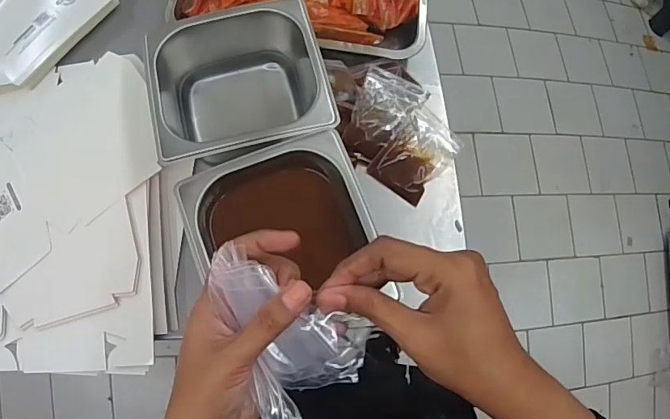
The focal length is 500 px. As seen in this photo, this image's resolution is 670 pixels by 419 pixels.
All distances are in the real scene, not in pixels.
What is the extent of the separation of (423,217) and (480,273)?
11.21 inches

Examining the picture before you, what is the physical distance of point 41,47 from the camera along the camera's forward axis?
555mm

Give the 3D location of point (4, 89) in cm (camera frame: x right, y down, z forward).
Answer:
(-43.7, -17.4, 54.9)

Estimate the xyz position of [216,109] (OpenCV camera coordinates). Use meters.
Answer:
(-0.134, -0.116, 0.551)

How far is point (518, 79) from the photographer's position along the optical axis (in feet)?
5.211

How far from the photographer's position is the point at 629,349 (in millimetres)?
1385

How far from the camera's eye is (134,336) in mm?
476

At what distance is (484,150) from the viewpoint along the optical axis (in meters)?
1.492

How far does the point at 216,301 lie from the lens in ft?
0.931

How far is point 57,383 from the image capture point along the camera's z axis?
4.039 feet

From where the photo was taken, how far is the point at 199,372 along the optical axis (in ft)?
0.894

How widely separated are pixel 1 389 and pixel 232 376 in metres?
1.415

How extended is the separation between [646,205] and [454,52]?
85.1 cm

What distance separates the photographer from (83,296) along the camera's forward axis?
0.482 m

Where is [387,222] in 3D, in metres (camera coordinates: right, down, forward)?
(0.058, 0.014, 0.552)
